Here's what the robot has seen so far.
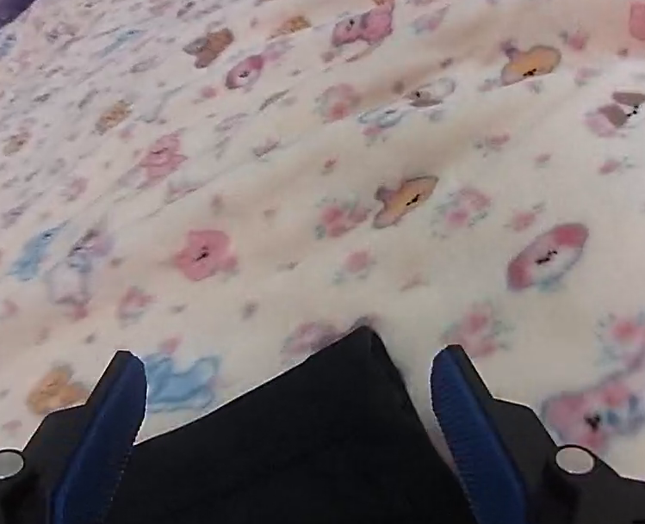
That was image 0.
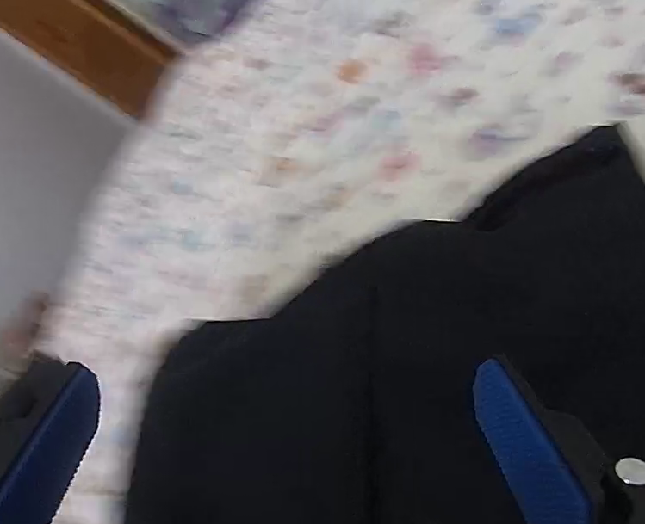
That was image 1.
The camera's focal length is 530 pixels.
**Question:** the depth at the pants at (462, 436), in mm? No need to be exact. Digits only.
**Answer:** 164

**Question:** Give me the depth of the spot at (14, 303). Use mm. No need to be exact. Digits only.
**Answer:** 2383

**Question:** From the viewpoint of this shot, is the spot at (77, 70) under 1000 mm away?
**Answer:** no

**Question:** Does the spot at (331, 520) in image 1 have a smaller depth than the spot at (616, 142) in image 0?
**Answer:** no

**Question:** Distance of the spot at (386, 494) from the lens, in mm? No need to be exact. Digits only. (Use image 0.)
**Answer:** 128

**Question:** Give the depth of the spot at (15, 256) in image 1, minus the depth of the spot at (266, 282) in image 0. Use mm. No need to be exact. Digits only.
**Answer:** 2278

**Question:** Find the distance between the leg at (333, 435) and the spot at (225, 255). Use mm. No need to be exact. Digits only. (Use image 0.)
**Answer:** 100

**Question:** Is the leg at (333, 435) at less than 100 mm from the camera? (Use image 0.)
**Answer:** no

